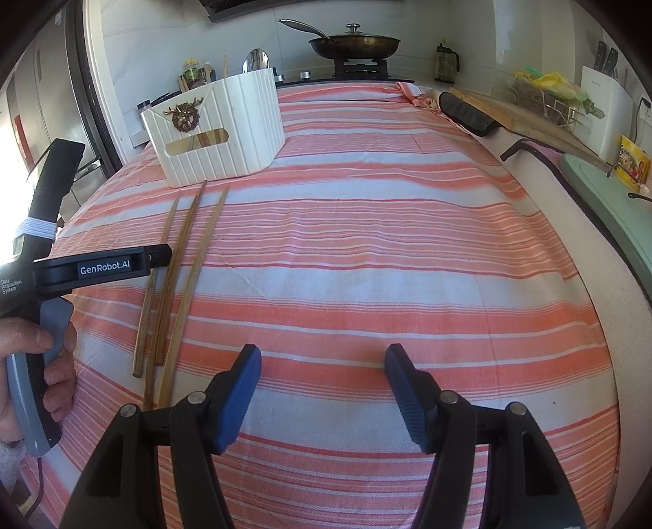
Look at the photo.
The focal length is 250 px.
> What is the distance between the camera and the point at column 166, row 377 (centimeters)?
~12.2 centimeters
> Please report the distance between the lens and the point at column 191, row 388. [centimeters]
~11.7 centimeters
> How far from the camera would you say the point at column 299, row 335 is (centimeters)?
~13.6 centimeters
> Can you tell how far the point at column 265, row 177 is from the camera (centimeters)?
~26.0 centimeters
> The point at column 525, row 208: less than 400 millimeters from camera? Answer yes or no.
Yes
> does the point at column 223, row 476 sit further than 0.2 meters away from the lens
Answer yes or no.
No
